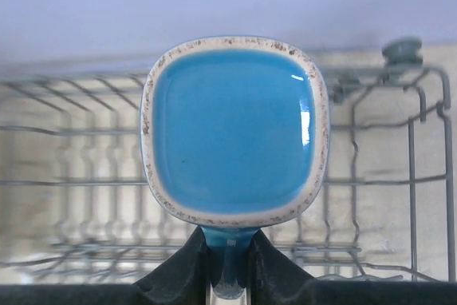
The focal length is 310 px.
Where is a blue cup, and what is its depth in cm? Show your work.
Location: (235, 127)
Endpoints: (144, 167), (325, 167)
Apparent size = 325 - 144 = 181 px
Physical size ~ 4.8 cm
Distance = focal length * physical size / apparent size = 310 * 4.8 / 181 = 8.2 cm
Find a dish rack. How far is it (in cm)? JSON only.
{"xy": [65, 211], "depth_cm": 35.5}
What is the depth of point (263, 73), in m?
0.080
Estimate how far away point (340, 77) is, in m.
0.302
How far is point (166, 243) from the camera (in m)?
0.344
